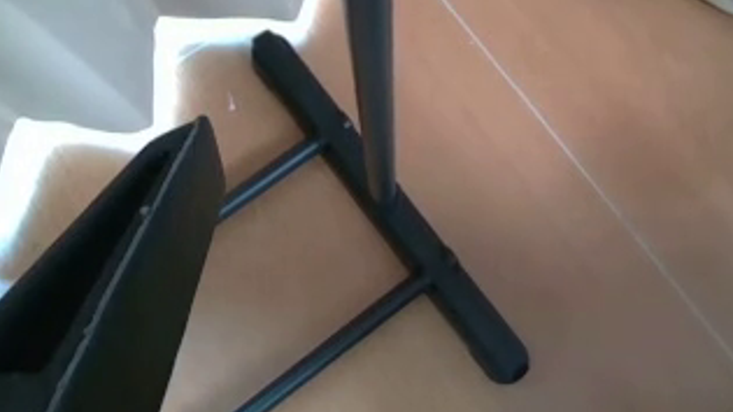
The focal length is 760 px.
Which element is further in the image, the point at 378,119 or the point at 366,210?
the point at 366,210

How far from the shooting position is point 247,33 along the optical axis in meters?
0.76

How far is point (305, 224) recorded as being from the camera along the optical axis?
731 millimetres

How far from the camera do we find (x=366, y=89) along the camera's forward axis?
1.381 feet

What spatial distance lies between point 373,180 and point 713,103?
38.2 cm

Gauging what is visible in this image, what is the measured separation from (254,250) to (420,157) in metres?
0.18

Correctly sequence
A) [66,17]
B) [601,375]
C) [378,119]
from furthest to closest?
[601,375] > [66,17] > [378,119]

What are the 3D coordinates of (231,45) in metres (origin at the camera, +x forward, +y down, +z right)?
(0.766, -0.160, -0.131)

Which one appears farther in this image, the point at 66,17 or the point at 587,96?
the point at 587,96

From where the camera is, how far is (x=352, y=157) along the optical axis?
2.342ft

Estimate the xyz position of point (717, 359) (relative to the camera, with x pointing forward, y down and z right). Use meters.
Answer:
(0.687, 0.144, 0.329)

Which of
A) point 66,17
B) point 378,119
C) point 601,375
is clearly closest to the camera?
point 378,119

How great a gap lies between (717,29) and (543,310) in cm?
35.5

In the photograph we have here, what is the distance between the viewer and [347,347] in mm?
695

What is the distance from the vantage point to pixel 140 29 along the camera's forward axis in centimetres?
68.6

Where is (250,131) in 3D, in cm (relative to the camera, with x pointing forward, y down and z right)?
(75.4, -7.3, -11.1)

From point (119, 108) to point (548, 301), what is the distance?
41.8 centimetres

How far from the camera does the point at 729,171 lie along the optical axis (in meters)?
0.73

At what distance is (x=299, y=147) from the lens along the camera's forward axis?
28.69 inches

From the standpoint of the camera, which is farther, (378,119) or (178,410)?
(178,410)

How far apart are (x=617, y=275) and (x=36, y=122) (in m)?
0.55

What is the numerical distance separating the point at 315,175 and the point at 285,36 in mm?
146

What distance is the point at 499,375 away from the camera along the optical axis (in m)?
0.67
